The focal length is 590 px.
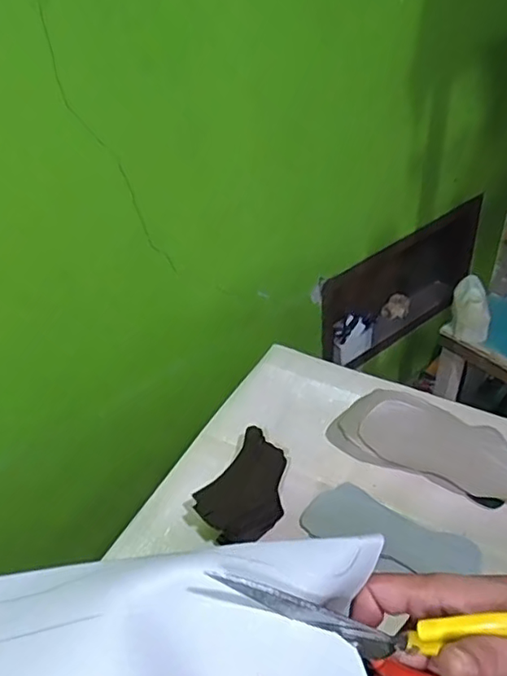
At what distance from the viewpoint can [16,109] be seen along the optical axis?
33.76 inches

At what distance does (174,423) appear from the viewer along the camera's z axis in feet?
4.427

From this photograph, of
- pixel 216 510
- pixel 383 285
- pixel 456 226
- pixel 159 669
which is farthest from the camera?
pixel 383 285

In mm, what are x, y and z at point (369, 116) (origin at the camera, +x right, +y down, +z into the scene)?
(278, -528, 1433)

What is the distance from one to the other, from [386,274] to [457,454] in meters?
1.114

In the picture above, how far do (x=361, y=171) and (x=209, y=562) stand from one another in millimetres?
1369

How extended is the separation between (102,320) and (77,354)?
86 millimetres

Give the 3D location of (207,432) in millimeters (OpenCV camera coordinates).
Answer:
(-78, 162, 1000)

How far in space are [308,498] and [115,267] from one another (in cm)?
52.5

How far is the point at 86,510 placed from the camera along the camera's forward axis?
127.9 cm

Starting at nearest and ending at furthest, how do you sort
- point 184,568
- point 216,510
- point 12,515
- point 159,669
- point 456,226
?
1. point 159,669
2. point 184,568
3. point 216,510
4. point 12,515
5. point 456,226

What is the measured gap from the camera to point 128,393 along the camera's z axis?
1.244 m

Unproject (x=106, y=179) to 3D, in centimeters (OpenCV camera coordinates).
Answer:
(-23.6, -25.3, 96.3)

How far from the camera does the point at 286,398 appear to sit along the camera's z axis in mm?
1013

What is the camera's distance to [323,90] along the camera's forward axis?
1.378 m

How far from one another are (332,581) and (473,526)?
0.584m

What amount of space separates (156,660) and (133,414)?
1.033 meters

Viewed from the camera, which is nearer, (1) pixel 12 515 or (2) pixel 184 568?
(2) pixel 184 568

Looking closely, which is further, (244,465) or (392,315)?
(392,315)

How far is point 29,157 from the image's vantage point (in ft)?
2.954

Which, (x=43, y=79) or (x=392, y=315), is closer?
(x=43, y=79)

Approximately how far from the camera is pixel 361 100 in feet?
4.586

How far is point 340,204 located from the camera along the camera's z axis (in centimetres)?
156.9
